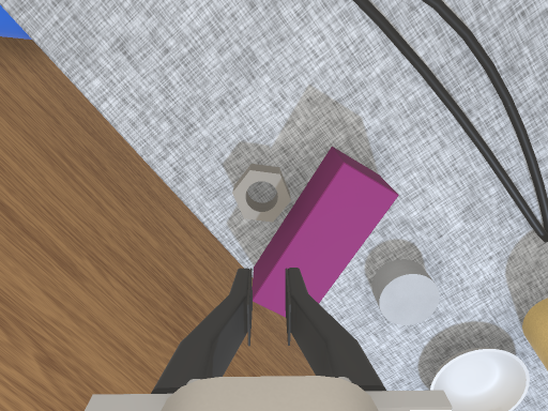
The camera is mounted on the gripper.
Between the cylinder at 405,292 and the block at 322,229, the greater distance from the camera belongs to the cylinder.
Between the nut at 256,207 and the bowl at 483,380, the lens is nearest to the nut.
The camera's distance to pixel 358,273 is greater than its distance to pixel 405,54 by 66 mm.
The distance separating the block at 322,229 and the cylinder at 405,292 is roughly 104 mm.
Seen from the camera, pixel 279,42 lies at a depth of 271 mm.
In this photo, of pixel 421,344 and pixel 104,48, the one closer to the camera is pixel 104,48.
